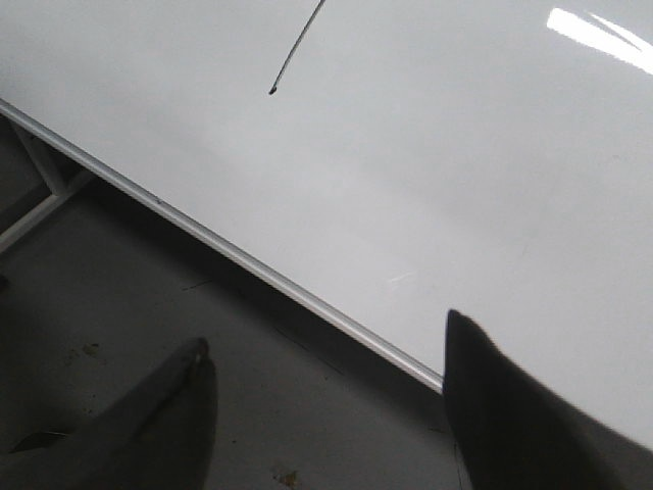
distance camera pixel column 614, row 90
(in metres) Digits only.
0.35

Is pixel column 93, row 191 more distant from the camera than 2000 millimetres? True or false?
false

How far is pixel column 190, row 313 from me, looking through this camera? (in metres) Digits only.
1.25

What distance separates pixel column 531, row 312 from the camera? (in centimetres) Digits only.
43

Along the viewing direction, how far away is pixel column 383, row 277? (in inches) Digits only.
19

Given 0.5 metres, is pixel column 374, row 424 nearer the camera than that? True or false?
false

